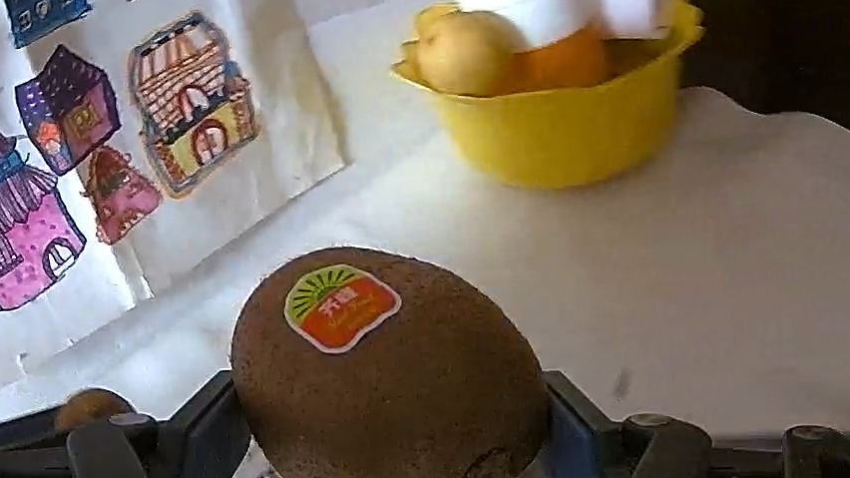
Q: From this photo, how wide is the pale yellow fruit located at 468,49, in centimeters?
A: 5.9 cm
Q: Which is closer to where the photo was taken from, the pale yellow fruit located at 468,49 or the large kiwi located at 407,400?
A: the large kiwi
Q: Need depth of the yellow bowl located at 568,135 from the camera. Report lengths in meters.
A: 0.450 m
